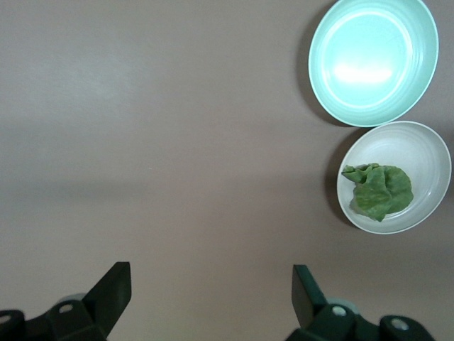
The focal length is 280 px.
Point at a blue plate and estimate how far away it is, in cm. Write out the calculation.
Location: (374, 51)
Edge pixels: (308, 63), (435, 63)
Span in the image = 435 - 308 = 127 px
Actual span ≈ 19.7 cm
Distance from the camera = focal length * actual span / span in the image = 280 * 19.7 / 127 = 43.4 cm
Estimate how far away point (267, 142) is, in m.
0.46
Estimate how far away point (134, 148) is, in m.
0.45
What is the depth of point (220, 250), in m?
0.50
